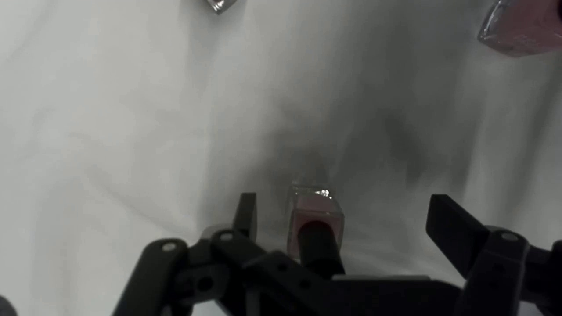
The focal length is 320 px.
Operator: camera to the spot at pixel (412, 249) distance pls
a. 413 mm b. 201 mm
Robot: b
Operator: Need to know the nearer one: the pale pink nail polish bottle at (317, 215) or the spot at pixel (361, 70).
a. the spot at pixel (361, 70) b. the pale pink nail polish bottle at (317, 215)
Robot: b
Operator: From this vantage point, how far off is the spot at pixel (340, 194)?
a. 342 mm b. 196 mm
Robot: b
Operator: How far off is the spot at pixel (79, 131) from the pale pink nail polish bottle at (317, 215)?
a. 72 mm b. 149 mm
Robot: b
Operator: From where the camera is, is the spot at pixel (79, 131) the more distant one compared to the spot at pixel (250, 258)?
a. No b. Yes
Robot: b
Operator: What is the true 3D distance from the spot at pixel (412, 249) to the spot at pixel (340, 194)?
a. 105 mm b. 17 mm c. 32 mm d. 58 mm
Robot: d
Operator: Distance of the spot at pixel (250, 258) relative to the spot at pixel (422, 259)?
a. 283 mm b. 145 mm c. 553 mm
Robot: b
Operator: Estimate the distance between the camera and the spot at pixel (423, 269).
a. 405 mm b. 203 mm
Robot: b
